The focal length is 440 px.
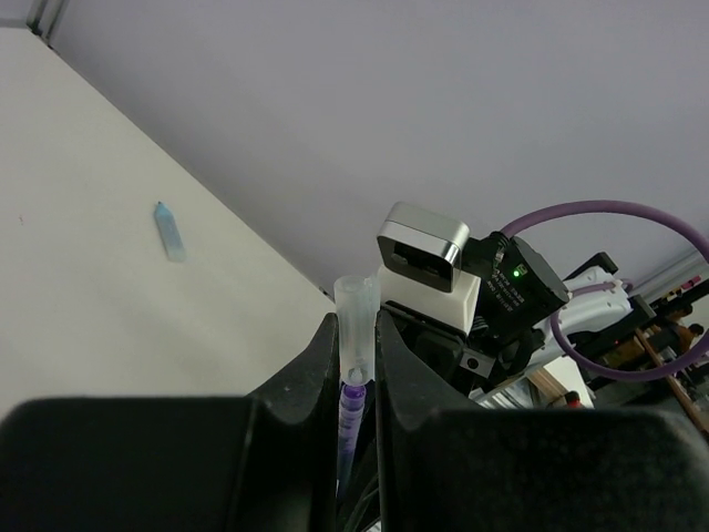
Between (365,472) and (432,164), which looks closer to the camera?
(365,472)

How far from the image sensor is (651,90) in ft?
1.962

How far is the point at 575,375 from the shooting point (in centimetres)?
122.6

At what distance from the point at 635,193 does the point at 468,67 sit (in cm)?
32.5

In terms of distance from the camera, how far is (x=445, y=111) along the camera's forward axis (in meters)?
0.663

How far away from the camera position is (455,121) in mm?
668

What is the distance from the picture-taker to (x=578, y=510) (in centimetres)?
3.0

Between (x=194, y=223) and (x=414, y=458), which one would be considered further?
(x=194, y=223)

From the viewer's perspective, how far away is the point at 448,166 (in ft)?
2.303

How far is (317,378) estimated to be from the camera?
0.090 m

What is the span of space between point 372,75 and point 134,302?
18.23 inches

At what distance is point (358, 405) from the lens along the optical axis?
0.557ft

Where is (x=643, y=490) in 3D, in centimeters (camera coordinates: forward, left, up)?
(3.0, -2.0, -1.6)

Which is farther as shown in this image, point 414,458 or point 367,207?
point 367,207

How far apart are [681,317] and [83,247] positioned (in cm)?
551.8

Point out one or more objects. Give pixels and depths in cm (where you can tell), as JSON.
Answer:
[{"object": "clear pen cap", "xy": [357, 316]}, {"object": "light blue cap", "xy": [168, 232], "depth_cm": 59.3}]

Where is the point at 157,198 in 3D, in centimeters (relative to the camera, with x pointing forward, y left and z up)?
(62.7, 29.4, 10.0)

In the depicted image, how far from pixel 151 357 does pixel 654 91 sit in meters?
0.733
